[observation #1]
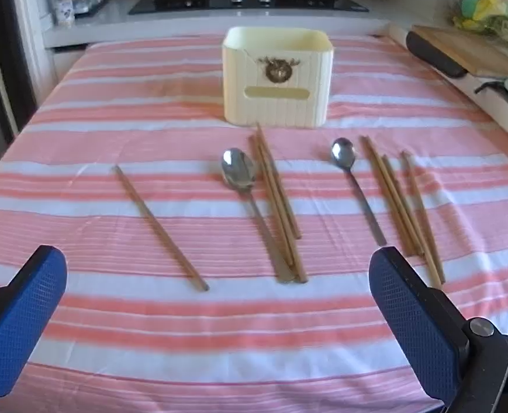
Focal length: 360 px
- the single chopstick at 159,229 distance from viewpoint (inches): 15.0
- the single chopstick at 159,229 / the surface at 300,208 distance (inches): 6.3
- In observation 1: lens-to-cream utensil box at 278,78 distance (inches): 19.4
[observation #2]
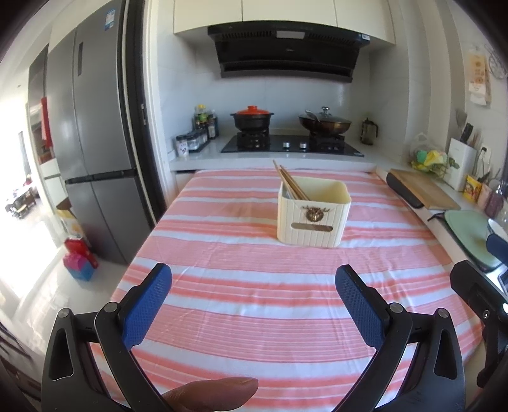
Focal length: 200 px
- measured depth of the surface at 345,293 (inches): 3.6
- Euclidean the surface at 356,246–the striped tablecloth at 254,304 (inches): 11.5
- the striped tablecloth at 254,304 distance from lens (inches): 13.0
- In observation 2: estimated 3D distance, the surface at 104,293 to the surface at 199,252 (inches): 51.1
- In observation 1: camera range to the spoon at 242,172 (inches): 17.5
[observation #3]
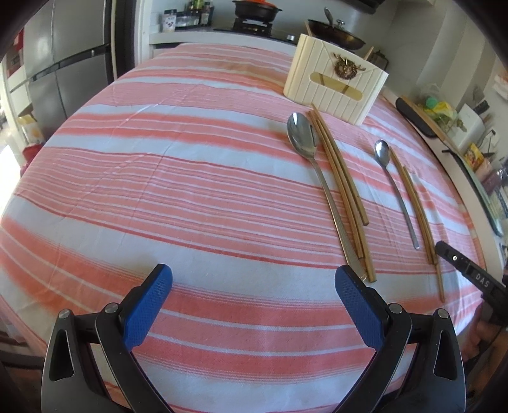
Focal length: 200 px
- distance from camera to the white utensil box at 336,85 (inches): 10.0
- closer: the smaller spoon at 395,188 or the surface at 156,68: smaller spoon at 395,188
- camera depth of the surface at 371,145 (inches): 10.9
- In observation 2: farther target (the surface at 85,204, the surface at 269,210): surface at 85,204
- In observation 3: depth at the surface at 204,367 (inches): 3.3
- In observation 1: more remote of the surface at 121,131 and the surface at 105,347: surface at 121,131
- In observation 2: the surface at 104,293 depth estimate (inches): 42.5
